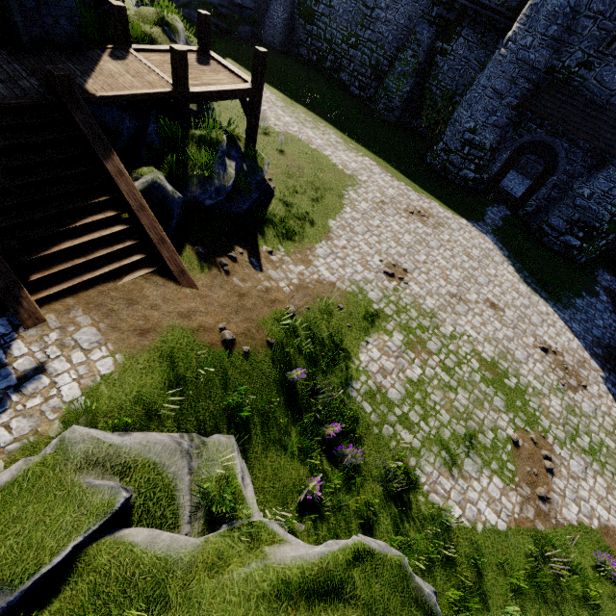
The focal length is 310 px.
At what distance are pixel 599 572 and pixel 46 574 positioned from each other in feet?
38.6

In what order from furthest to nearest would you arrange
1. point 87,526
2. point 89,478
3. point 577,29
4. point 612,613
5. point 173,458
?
1. point 577,29
2. point 612,613
3. point 173,458
4. point 89,478
5. point 87,526

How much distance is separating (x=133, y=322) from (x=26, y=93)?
18.8 ft

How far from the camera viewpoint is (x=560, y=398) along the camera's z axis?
11.2 m

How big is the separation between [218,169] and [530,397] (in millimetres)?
12967

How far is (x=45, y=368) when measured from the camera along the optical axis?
5633mm

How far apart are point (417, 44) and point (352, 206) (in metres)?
15.6

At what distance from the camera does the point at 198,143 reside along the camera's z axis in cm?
912

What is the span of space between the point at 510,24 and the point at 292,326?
2327 cm

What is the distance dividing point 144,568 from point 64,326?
4591mm

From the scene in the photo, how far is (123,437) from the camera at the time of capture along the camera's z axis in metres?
5.26

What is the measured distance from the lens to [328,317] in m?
10.6

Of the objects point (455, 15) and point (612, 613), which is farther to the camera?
point (455, 15)

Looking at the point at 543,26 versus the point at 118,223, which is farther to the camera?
the point at 543,26

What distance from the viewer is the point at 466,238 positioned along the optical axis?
1636 cm

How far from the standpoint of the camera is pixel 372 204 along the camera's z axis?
1580cm

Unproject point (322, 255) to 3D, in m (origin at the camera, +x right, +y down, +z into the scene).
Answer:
(0.60, -2.12, 12.46)

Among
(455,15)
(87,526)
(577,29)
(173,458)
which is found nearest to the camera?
(87,526)

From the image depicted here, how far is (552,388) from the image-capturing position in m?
11.4

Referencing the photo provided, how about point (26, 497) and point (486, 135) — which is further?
point (486, 135)

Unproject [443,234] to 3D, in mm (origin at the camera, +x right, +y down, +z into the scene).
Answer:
(6984, -3803, 15906)

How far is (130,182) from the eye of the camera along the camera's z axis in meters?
7.51

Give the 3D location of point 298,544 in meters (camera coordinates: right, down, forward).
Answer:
(-0.16, 4.16, 5.43)
